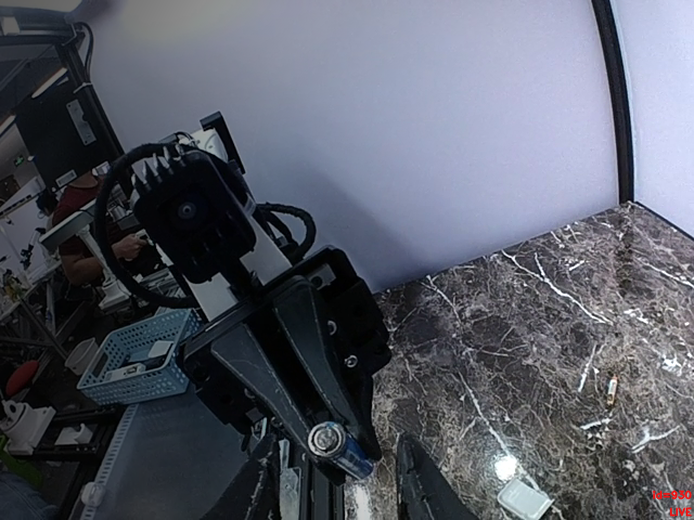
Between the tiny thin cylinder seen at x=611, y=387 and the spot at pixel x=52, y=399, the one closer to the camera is the tiny thin cylinder seen at x=611, y=387.
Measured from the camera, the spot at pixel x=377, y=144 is 0.644 m away.
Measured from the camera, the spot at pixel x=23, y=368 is 1.806 m away.
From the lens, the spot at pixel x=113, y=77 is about 0.558 m away.
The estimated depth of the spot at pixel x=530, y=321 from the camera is 0.518 m.
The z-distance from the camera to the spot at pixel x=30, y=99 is 0.564 m.
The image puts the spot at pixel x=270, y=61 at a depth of 0.568 m.
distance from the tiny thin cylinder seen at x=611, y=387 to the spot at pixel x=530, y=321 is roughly 0.177 m
